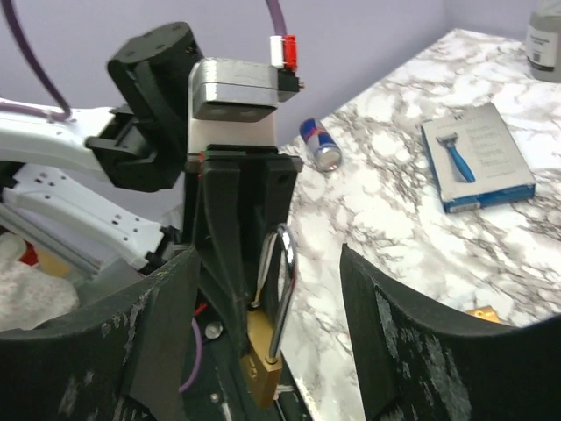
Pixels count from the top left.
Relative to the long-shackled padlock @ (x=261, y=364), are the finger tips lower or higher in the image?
higher
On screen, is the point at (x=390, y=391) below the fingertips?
yes
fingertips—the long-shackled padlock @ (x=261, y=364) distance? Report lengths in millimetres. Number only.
89
